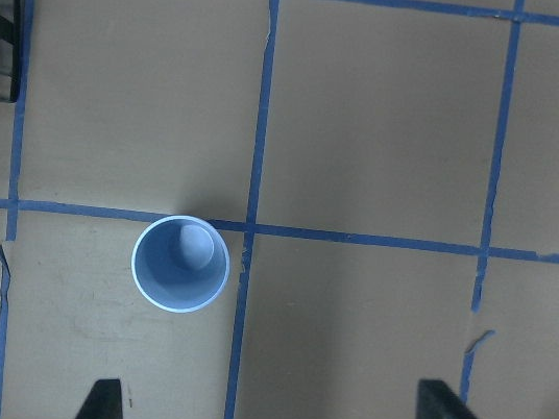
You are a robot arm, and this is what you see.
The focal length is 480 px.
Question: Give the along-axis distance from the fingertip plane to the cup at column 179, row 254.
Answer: Around 0.330 m forward.

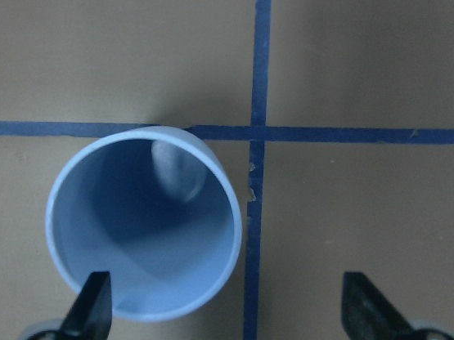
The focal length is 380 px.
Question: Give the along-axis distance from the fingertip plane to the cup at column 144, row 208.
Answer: Around 0.088 m forward.

